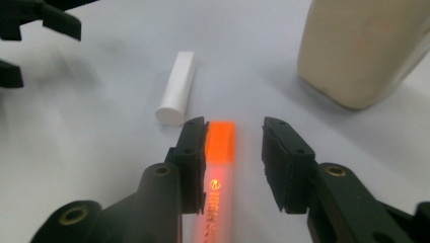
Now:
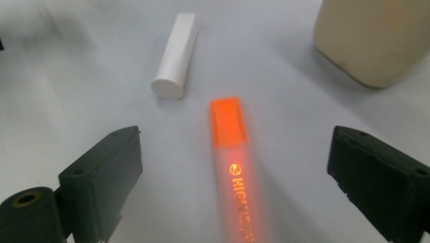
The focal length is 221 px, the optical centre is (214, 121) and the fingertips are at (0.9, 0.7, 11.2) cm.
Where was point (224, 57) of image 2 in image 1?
[220, 87]
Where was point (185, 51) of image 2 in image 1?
[185, 83]
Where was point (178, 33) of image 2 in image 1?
[180, 68]
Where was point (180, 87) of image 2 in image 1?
[181, 114]
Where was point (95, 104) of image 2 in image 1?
[103, 133]
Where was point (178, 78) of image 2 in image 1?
[180, 106]
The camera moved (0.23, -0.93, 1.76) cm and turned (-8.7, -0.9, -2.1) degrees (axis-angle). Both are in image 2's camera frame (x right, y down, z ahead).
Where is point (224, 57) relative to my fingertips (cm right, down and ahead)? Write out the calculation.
Match in image 1: (220, 87)
Lens distortion: small
With the camera's turn undone = (220, 87) rotated by (8.7, 0.9, 2.1) degrees = (226, 52)
Shift in y = 52 − 57 = -5 px, too small to triangulate
Depth by eye ≈ 20.8 cm
Right of the camera = (x − centre x) × depth ÷ focal length = (224 − 214) × 20.8 ÷ 221 = 0.9 cm
Down from the camera = (y − centre y) × depth ÷ focal length = (57 − 121) × 20.8 ÷ 221 = -6.0 cm
From the fingertips = (right, down, depth) − fingertips = (0.9, -6.0, 20.8) − (0.9, 0.7, 11.2) = (0.0, -6.7, 9.6) cm
Between the fingers? no
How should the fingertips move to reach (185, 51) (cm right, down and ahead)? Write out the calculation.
Match in image 1: (185, 83)
Lens distortion: small
With the camera's turn undone = (185, 83) rotated by (8.7, 0.9, 2.1) degrees = (190, 46)
Shift in x = 190 − 185 = 5 px, too small to triangulate
Depth by eye ≈ 19.0 cm
Right of the camera = (x − centre x) × depth ÷ focal length = (185 − 214) × 19.0 ÷ 221 = -2.5 cm
Down from the camera = (y − centre y) × depth ÷ focal length = (51 − 121) × 19.0 ÷ 221 = -6.0 cm
From the fingertips = (right, down, depth) − fingertips = (-2.5, -6.0, 19.0) − (0.9, 0.7, 11.2) = (-3.4, -6.7, 7.8) cm
Between the fingers? no
